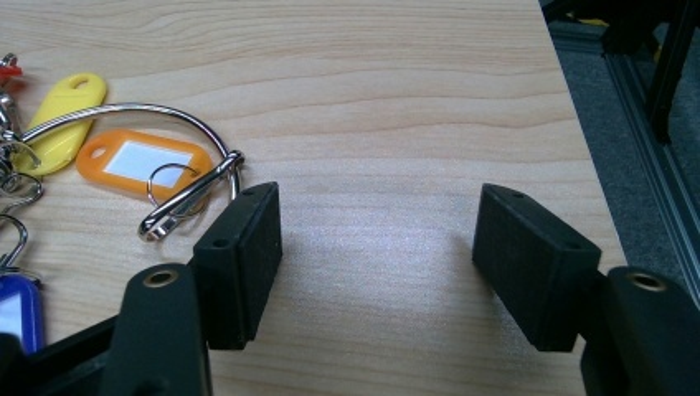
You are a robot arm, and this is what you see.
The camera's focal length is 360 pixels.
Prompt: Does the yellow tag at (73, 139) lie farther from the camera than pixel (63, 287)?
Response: yes

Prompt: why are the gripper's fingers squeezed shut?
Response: they aren't shut, the fingers are wide open with a gap between them.

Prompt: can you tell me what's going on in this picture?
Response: a black two-fingered gripper is open over a pale wood-grain table. off to the left there's a bunch of colourful plastic key tags on a big metal ring. past the table's right edge you can see a dark floor and some black framing.

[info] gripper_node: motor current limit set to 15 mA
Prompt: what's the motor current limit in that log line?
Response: 15 mA

